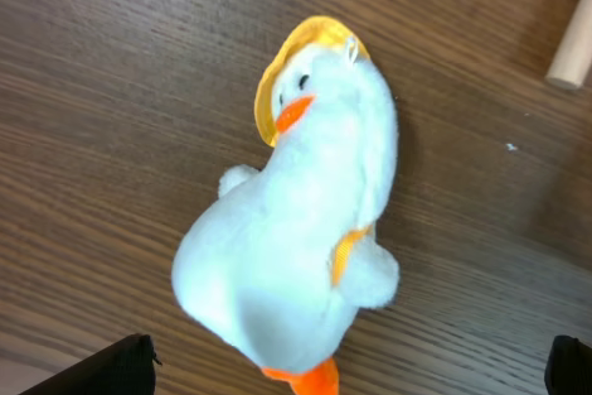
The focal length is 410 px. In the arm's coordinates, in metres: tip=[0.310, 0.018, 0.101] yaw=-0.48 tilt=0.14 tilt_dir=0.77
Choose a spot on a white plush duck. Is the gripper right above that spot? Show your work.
White plush duck: pixel (281, 261)
Going straight down, the gripper lands at: (345, 273)
Error right in the picture ≈ -0.021 m
Error up in the picture ≈ 0.004 m
Picture right, in the arm's axes = (cos(yaw), sin(yaw)) = (cos(-0.48), sin(-0.48)) = (0.887, -0.462)
Picture up, in the arm's axes = (-sin(yaw), cos(yaw)) = (0.462, 0.887)
Move = error right · picture right + error up · picture up = -0.021 · (0.887, -0.462) + 0.004 · (0.462, 0.887) = (-0.017, 0.013) m
Goal = tip + move = (0.310, 0.018) + (-0.017, 0.013) = (0.293, 0.031) m
Distance to move = √((-0.017)² + 0.013²) = 0.021 m
Lined up (within 0.02 m)? 0.021 ≥ 0.02, so no
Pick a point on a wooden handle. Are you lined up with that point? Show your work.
Wooden handle: pixel (586, 28)
Going straight down, the gripper lands at: (345, 273)
Error right in the picture ≈ 0.101 m
Error up in the picture ≈ 0.082 m
Picture right, in the arm's axes = (cos(yaw), sin(yaw)) = (cos(-0.48), sin(-0.48)) = (0.887, -0.462)
Picture up, in the arm's axes = (-sin(yaw), cos(yaw)) = (0.462, 0.887)
Move = error right · picture right + error up · picture up = 0.101 · (0.887, -0.462) + 0.082 · (0.462, 0.887) = (0.127, 0.026) m
Goal = tip + move = (0.310, 0.018) + (0.127, 0.026) = (0.437, 0.044) m
Distance to move = √(0.127² + 0.026²) = 0.130 m
Lined up (within 0.02 m)? 0.130 ≥ 0.02, so no
